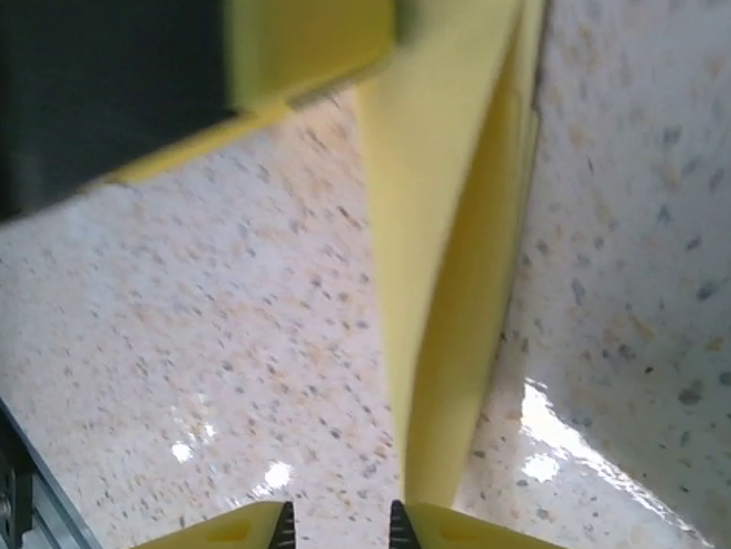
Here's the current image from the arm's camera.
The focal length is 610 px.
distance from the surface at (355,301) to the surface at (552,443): 2.1 inches
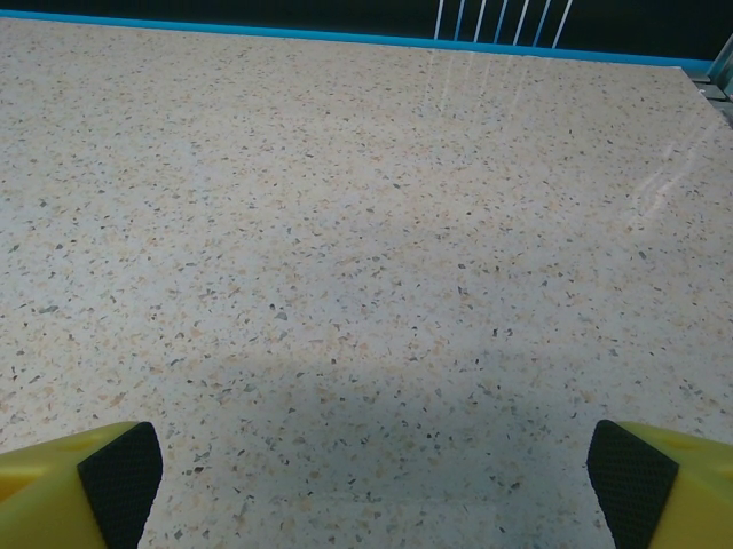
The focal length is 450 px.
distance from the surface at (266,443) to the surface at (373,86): 10.5 inches
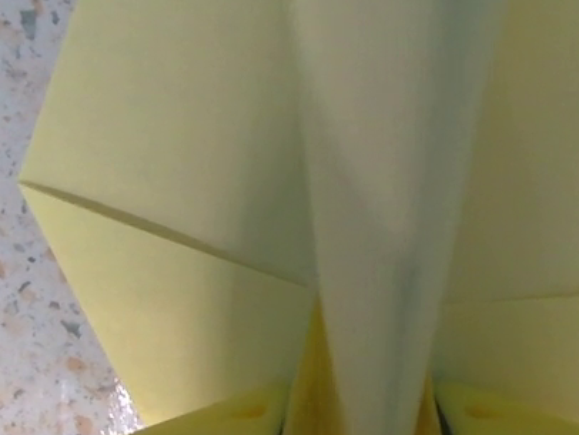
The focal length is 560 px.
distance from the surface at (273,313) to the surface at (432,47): 2.0 inches
